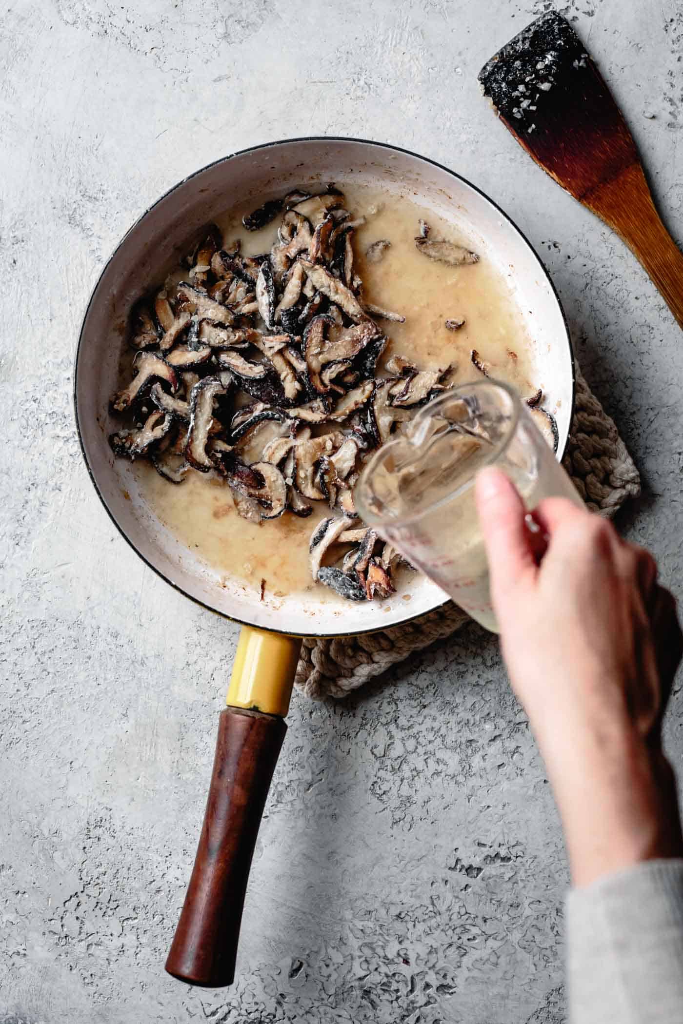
- Check whether the width of the pan rim is under 400 millimetres.
= Yes
- Check whether the width of the frying pan near (191,575) is under 620 millimetres.
= Yes
- Check whether the width of the sliced mushroom near (202,422) is under 30 millimetres.
= Yes
- How far away does the sliced mushroom near (202,422) sit from the point where this was shot? Answer in mm. Roughly is fine.
= 674
- In actual size, not how it looks in the picture, is the braided trivet or the frying pan near (191,575) bigger?
= frying pan
- Compute the real length of the sliced mushroom near (202,422). Answer in mm. Roughly is fine.
= 50
